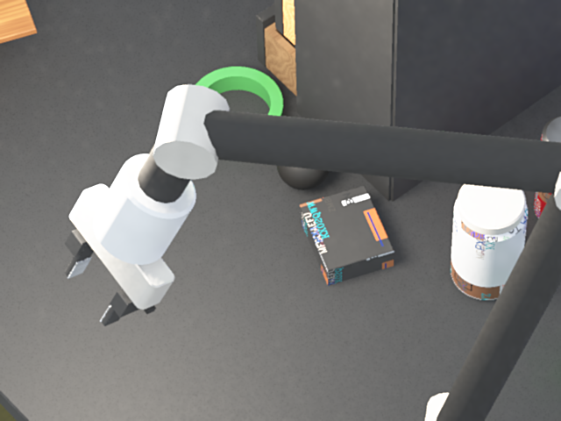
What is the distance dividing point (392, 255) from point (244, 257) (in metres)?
0.15

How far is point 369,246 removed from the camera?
2460 millimetres

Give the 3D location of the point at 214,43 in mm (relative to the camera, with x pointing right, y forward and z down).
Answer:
(-73, 2653, -184)

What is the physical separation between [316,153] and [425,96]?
21.14 inches

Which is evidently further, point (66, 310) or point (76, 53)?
point (76, 53)

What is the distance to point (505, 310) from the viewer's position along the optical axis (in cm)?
199.9

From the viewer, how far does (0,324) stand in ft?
8.05

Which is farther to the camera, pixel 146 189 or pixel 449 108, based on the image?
pixel 449 108

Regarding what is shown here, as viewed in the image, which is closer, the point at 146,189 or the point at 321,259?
the point at 146,189

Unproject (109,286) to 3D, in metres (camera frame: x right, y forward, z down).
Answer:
(-0.176, 2.475, 0.078)

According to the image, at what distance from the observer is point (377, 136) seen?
188.4 cm

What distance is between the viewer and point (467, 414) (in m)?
2.14

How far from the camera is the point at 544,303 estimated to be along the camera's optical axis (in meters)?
1.98

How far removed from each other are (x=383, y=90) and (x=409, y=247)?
19.4 centimetres

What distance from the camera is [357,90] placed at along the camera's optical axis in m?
2.44

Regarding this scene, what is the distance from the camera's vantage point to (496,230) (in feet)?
7.71

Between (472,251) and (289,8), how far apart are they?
32.4 cm
